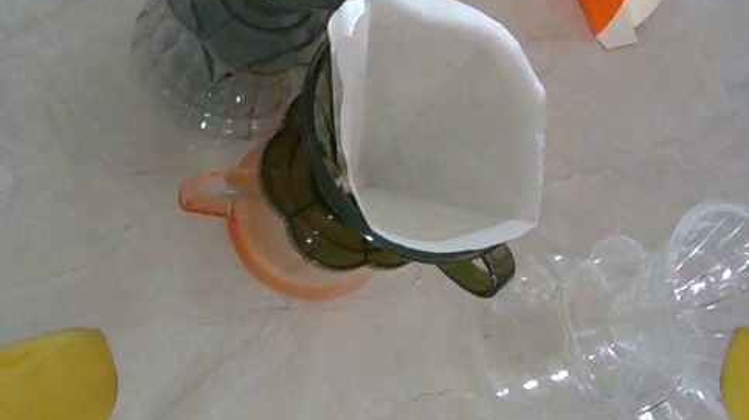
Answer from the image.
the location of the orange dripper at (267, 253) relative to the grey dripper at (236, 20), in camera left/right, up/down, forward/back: 0 cm right, 12 cm down and 5 cm forward
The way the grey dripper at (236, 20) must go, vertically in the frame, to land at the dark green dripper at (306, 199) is down.
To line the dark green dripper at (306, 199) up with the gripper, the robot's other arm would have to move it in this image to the right.
